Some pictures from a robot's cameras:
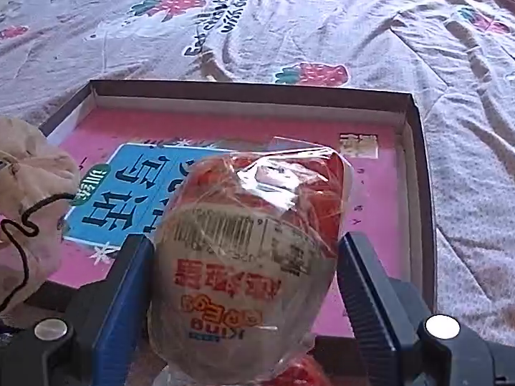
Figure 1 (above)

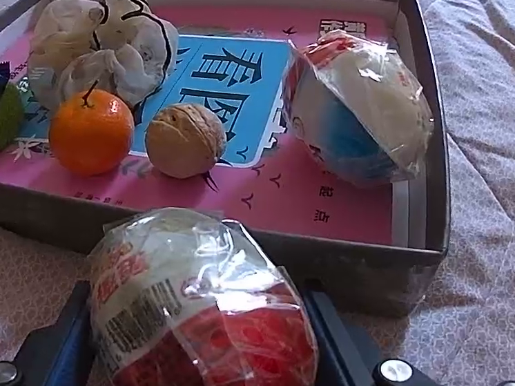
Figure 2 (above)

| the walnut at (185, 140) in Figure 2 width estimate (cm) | 3 |
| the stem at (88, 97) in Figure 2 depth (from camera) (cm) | 18 |
